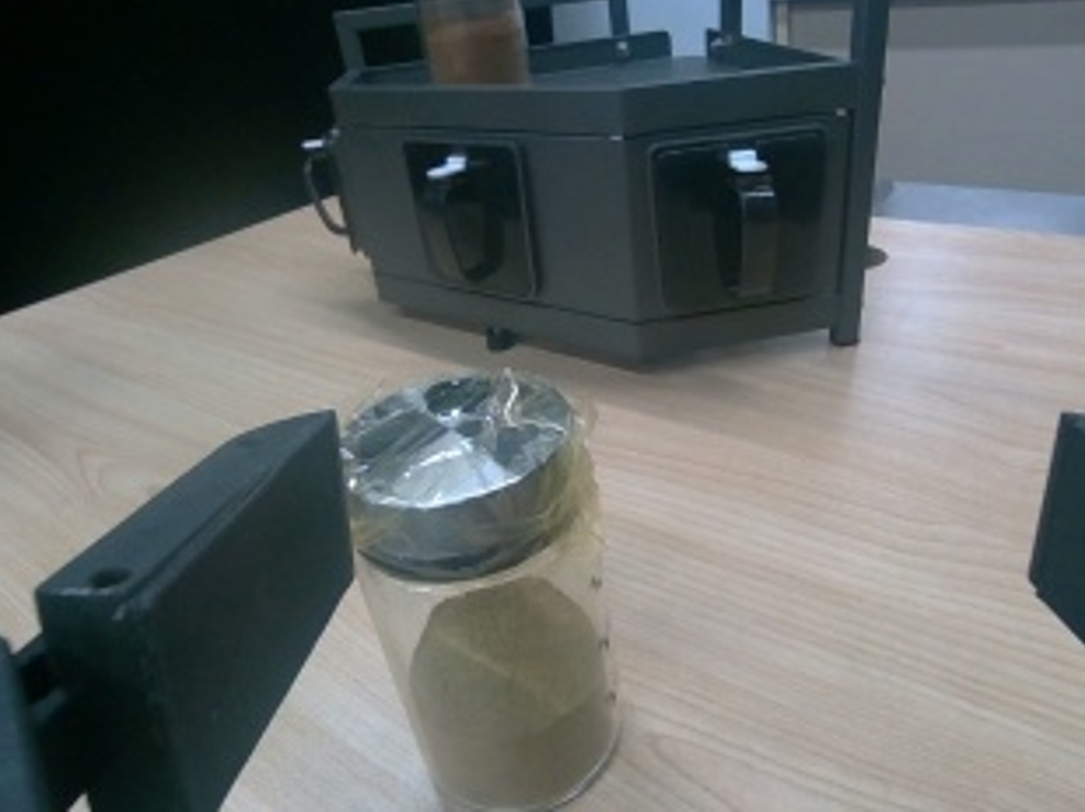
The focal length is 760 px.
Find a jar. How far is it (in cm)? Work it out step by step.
Location: (488, 607)
Opposite edges: (369, 607), (599, 580)
Apparent size = sqrt((599 - 369)^2 + (607 - 580)^2) = 232 px
Real size ≈ 5.0 cm
Depth = focal length * real size / apparent size = 760 * 5.0 / 232 = 16.4 cm
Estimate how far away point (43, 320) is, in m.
0.546
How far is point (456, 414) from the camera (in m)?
0.166
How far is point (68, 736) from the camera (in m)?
0.059
